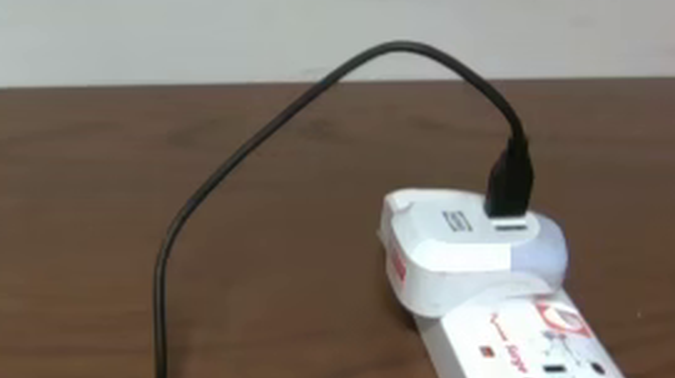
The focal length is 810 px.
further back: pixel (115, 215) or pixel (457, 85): pixel (457, 85)
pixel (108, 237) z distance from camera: 42.3 cm
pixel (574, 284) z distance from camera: 42.1 cm
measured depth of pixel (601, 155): 54.3 cm
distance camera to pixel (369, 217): 46.0 cm
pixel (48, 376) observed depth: 33.0 cm
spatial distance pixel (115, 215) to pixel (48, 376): 13.2 cm
